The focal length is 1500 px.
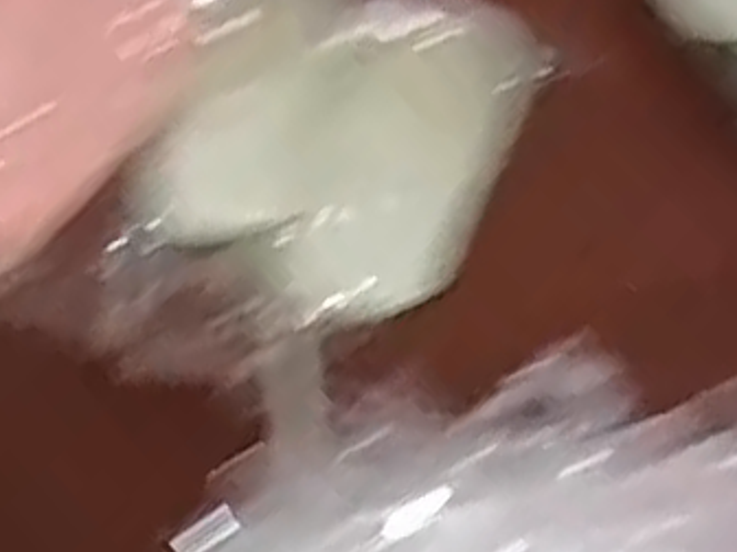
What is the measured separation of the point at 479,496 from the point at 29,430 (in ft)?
0.803

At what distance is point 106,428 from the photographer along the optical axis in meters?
0.719

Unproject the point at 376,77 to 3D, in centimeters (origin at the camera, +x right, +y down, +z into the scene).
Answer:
(0.4, -11.2, 85.0)

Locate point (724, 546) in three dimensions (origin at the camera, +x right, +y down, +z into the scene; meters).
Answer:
(0.135, 0.103, 0.570)

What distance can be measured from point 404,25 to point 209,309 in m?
0.216

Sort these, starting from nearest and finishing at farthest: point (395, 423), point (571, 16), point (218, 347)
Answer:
point (395, 423)
point (218, 347)
point (571, 16)

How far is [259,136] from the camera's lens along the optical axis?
2.720 feet

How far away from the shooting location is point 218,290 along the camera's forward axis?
0.776 m

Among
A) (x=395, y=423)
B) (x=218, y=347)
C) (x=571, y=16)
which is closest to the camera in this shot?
(x=395, y=423)

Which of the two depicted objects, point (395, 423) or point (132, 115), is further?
point (132, 115)

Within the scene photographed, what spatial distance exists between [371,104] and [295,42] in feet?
0.182

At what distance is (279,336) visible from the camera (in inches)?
29.98

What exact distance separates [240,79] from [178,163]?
0.058 m

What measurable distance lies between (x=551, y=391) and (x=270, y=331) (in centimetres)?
18.5

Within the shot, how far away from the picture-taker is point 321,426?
69.2cm

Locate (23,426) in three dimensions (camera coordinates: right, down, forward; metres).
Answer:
(-0.168, 0.073, 0.718)

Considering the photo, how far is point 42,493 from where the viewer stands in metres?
0.717

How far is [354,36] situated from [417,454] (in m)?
0.301

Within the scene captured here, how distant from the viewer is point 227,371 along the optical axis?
2.488 feet

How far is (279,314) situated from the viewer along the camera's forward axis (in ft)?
2.531

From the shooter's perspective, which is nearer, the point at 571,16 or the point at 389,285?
the point at 389,285

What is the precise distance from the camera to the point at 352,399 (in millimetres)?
707
